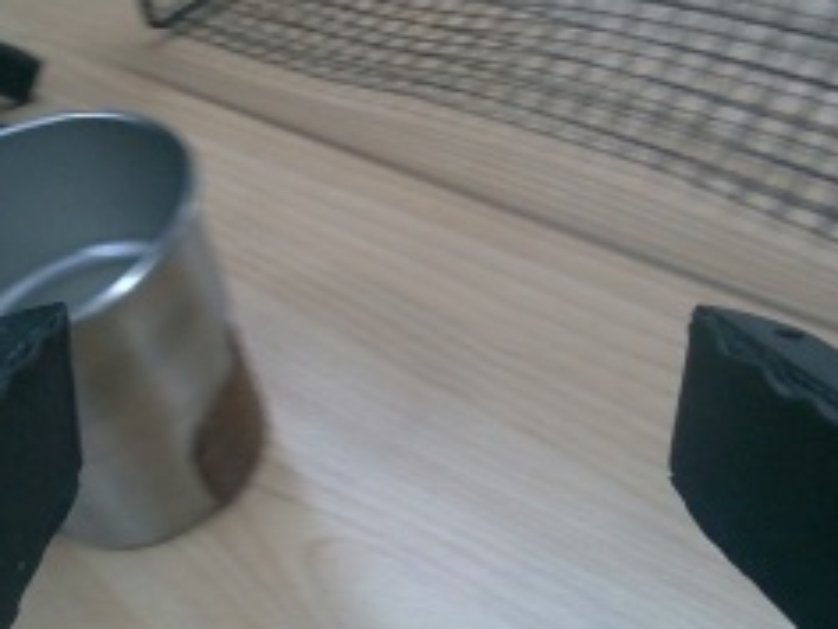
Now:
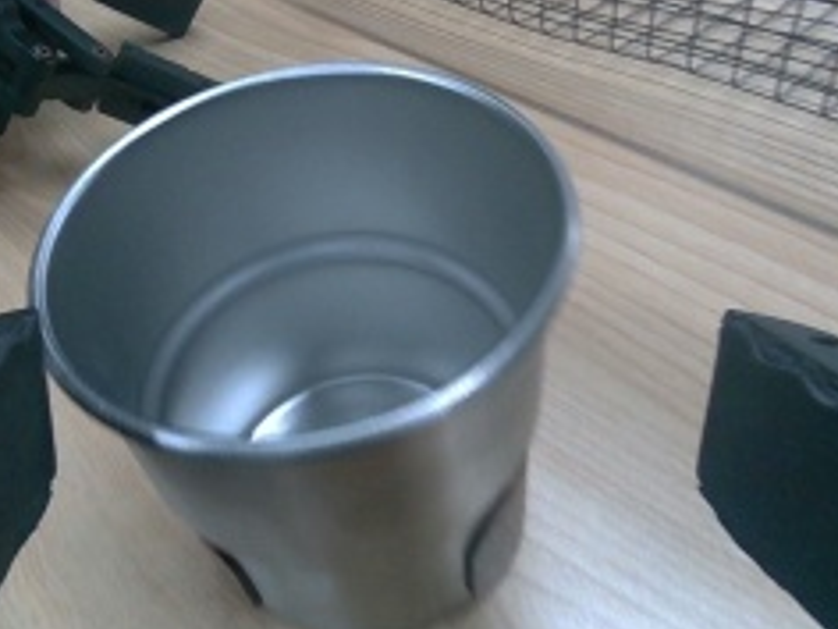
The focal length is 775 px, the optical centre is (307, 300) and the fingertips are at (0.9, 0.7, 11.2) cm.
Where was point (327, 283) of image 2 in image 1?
[98, 278]
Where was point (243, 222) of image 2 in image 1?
[24, 236]
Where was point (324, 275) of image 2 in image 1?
[97, 273]
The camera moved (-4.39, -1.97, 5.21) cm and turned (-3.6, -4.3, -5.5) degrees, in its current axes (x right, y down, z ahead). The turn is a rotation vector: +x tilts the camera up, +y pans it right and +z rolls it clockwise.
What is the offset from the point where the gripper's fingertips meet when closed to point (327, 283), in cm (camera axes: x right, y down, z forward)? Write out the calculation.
In image 1: (98, 278)
Lens distortion: small
With the camera's turn undone = (98, 278) rotated by (3.6, 4.3, 5.5) degrees = (164, 213)
Shift in x = 164 − 327 = -163 px
Pixels from centre = 164 − 307 = -143 px
Depth = (focal length × move right − pixels from centre × move ahead) ÷ shift = (775 × (-4.39) − (-143) × 5.21) ÷ (-163) = (-3402.25 − (-745.03)) ÷ (-163) = -2657.22 ÷ (-163) = 16.3 cm
Right of the camera = (x − centre x) × depth ÷ focal length = (327 − 307) × 16.3 ÷ 775 = 0.4 cm
Down from the camera = (y − centre y) × depth ÷ focal length = (283 − 300) × 16.3 ÷ 775 = -0.4 cm
Offset = (right, down, depth) − fingertips = (0.4, -0.4, 16.3) − (0.9, 0.7, 11.2) = (-0.5, -1.1, 5.1) cm
Between the fingers? no
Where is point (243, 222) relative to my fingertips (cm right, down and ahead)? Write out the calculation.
In image 1: (24, 236)
Lens distortion: small
With the camera's turn undone = (24, 236) rotated by (3.6, 4.3, 5.5) degrees = (96, 165)
Shift in x = 96 − 243 = -147 px
Pixels from centre = 96 − 307 = -211 px
Depth = (focal length × move right − pixels from centre × move ahead) ÷ shift = (775 × (-4.39) − (-211) × 5.21) ÷ (-147) = (-3402.25 − (-1099.31)) ÷ (-147) = -2302.94 ÷ (-147) = 15.7 cm
Right of the camera = (x − centre x) × depth ÷ focal length = (243 − 307) × 15.7 ÷ 775 = -1.3 cm
Down from the camera = (y − centre y) × depth ÷ focal length = (222 − 300) × 15.7 ÷ 775 = -1.6 cm
Offset = (right, down, depth) − fingertips = (-1.3, -1.6, 15.7) − (0.9, 0.7, 11.2) = (-2.2, -2.3, 4.5) cm
Between the fingers? no
